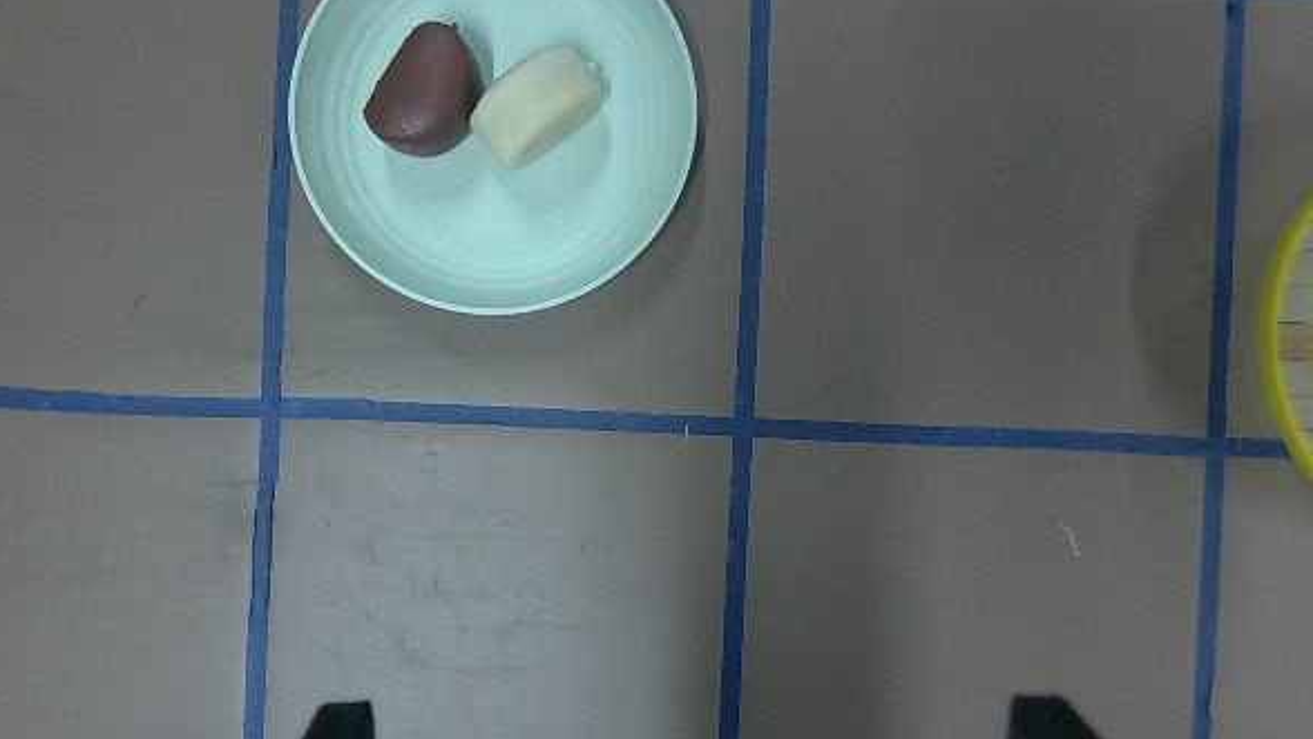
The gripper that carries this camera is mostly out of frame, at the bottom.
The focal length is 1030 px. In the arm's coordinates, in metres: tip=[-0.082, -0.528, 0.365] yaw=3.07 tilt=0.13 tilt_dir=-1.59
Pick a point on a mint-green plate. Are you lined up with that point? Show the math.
Mint-green plate: at (456, 231)
Where the gripper would land: (634, 478)
Offset right in the image ≈ -0.089 m
Offset up in the image ≈ 0.127 m
Image right, in the arm's axes = (cos(yaw), sin(yaw)) = (cos(3.07), sin(3.07)) = (-0.997, 0.072)
Image up, in the arm's axes = (-sin(yaw), cos(yaw)) = (-0.072, -0.997)
Move = offset right × image right + offset up × image up = -0.089 × (-0.997, 0.072) + 0.127 × (-0.072, -0.997) = (0.080, -0.133) m
Goal = tip + move = (-0.082, -0.528) + (0.080, -0.133) = (-0.002, -0.661) m
Distance to move = √(0.080² + (-0.133)²) = 0.155 m
Lined up (within 0.02 m)? 0.155 ≥ 0.02, so no
